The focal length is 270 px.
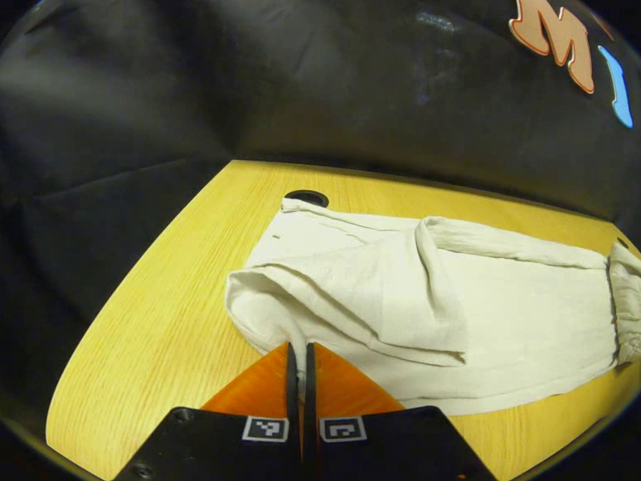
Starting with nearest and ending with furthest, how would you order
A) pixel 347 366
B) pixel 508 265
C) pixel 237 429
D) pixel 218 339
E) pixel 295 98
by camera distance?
pixel 237 429 < pixel 347 366 < pixel 218 339 < pixel 508 265 < pixel 295 98

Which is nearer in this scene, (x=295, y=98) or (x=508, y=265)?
(x=508, y=265)

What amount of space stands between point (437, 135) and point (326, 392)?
40.3 cm

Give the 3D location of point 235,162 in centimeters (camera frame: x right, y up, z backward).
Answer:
(-13.7, 14.3, -39.4)

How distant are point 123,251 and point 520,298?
21.40 inches

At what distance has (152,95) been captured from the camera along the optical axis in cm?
25.9

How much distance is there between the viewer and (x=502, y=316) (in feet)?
0.60

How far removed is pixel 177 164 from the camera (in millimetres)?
338

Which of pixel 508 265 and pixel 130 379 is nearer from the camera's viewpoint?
pixel 130 379

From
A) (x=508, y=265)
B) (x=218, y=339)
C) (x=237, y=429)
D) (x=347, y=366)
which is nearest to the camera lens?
(x=237, y=429)

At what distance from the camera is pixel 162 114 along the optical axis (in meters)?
0.28

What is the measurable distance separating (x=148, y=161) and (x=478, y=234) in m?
0.44

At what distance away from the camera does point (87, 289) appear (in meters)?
0.34

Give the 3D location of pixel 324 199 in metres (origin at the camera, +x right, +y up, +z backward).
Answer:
(0.005, 0.058, -0.327)

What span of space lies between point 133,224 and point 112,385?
1.032ft

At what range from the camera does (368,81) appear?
298 millimetres

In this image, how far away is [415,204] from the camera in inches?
13.79

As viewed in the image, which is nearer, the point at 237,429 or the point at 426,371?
the point at 237,429

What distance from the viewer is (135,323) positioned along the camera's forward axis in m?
0.16

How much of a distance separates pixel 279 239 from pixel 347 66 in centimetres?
27.6

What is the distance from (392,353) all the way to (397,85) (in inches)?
14.27

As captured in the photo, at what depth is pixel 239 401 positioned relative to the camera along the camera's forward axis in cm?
8.3

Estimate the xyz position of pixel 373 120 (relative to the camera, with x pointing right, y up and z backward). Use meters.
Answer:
(0.080, 0.196, -0.344)
